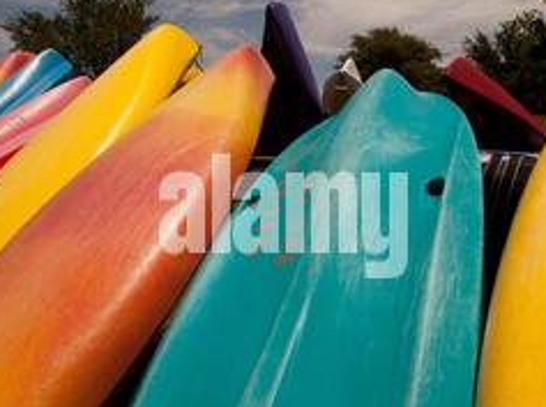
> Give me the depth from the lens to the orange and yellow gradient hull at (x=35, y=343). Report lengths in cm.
157.8
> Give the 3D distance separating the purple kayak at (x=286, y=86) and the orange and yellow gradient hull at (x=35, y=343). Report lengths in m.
1.784
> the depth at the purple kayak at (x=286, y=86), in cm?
300.4
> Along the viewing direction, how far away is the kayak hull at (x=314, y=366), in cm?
152.5
